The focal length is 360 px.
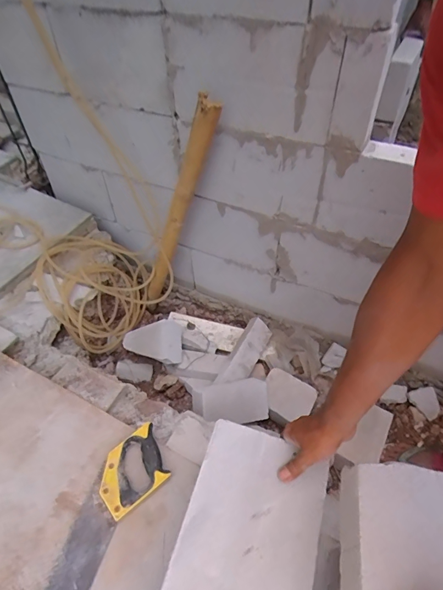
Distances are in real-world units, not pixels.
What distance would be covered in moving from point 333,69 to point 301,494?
71.0cm

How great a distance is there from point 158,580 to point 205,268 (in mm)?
770

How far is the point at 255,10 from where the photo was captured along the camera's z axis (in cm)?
64.1

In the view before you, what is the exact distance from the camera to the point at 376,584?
39.2 centimetres

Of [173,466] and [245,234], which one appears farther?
[245,234]

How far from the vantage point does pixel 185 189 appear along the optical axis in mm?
869

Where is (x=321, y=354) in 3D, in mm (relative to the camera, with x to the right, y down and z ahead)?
(311, 185, 1127)

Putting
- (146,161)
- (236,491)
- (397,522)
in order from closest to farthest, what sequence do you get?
(397,522) < (236,491) < (146,161)

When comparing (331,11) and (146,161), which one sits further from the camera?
(146,161)

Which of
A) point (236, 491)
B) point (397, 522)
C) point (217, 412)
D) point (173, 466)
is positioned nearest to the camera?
point (397, 522)

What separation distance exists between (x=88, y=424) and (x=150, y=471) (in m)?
0.163

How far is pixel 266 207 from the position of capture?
2.906 feet

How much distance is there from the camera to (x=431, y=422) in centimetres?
101.7

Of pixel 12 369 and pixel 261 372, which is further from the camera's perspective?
pixel 261 372

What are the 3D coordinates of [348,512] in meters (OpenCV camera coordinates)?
(0.163, 0.280, 0.469)

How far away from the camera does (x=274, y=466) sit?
570 mm

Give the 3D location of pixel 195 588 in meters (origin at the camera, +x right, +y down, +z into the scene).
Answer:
(-0.034, 0.385, 0.477)

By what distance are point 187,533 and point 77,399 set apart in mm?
379

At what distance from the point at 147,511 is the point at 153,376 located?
1.556ft

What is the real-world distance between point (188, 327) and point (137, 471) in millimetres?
541

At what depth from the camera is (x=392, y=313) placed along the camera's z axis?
1.365 feet

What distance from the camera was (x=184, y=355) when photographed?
1061 millimetres

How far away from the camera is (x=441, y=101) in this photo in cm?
27.9
